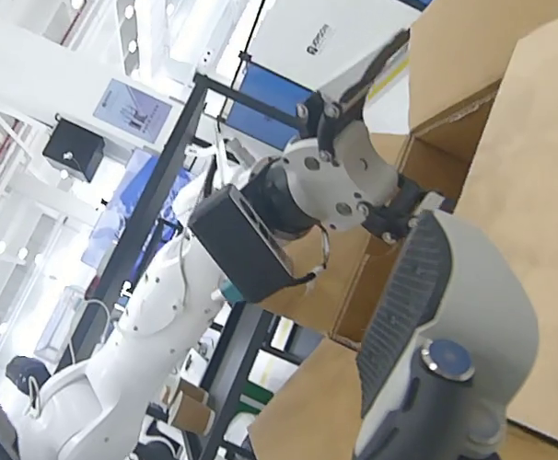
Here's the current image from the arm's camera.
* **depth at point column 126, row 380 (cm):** 48.2
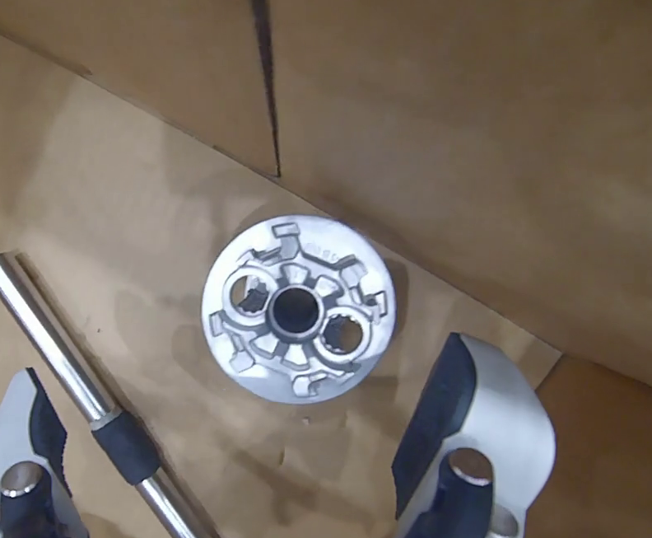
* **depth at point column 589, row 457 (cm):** 14.5
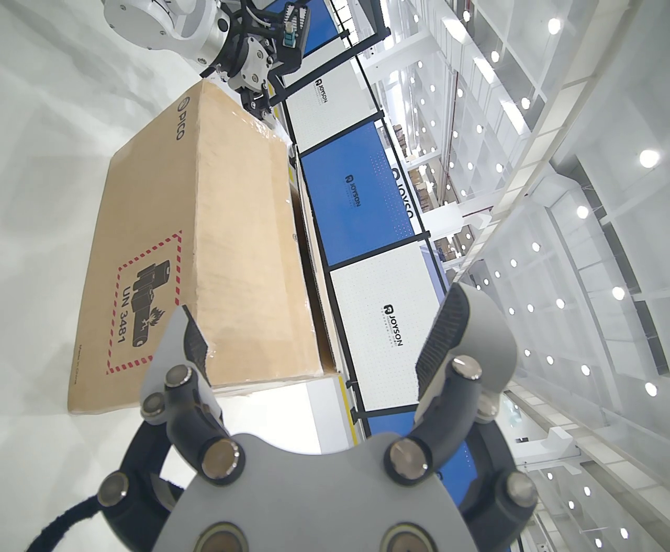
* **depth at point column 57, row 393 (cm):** 21.3
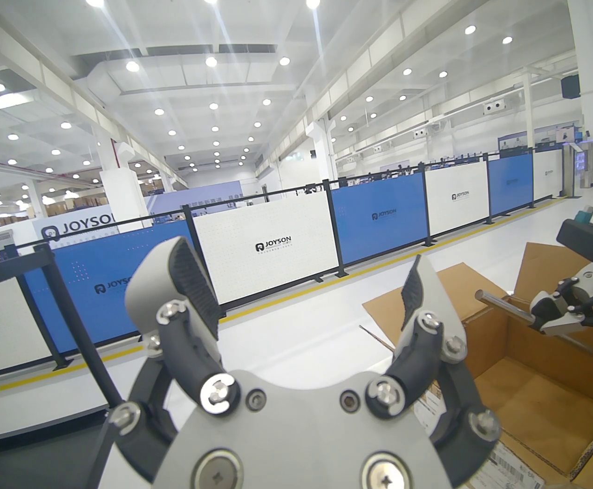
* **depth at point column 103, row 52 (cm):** 429.5
